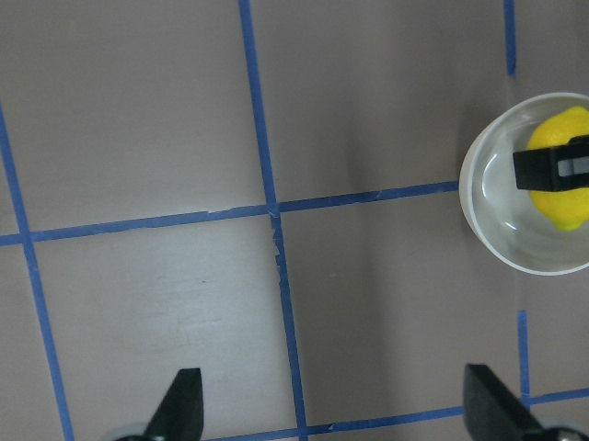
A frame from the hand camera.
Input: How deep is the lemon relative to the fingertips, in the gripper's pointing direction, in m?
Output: 0.199 metres.
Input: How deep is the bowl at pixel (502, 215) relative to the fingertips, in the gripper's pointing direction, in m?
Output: 0.268 metres.
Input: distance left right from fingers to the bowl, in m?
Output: Right by 0.188 metres.
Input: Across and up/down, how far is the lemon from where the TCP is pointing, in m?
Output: Right by 0.207 metres, up by 0.046 metres.
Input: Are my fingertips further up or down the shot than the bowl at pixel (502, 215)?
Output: Down.
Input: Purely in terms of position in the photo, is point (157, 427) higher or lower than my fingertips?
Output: Lower.
